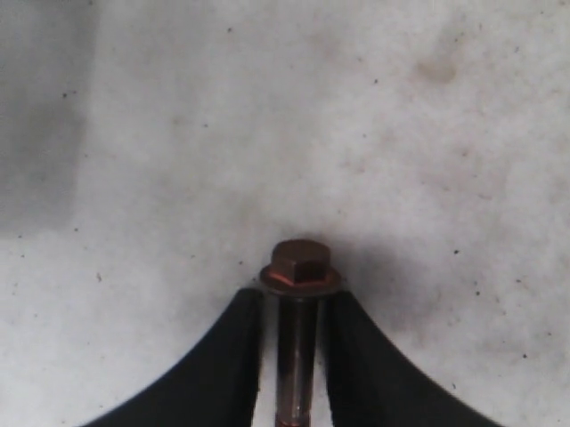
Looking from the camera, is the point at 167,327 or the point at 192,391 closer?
the point at 192,391

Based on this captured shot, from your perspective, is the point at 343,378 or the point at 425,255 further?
the point at 425,255

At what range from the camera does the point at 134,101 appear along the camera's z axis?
116 mm

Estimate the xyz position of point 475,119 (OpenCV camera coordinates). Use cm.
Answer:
(4.9, -1.9, 11.4)

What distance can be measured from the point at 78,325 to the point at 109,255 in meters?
0.023

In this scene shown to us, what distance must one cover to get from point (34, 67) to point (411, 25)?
97 millimetres

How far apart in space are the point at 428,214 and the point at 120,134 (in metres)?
0.085

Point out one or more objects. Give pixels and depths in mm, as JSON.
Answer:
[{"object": "bolt", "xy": [299, 264], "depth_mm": 107}]

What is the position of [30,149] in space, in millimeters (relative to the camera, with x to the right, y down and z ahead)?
(-68, -12, 119)

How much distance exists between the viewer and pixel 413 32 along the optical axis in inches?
4.35

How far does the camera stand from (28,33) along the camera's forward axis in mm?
113

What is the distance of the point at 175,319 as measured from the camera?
0.127 m

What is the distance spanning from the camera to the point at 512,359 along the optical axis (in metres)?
0.126

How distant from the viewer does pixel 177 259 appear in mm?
123

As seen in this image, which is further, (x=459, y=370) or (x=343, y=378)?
(x=459, y=370)

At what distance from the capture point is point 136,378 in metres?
0.130

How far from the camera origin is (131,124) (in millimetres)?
117

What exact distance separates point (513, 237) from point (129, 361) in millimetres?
114
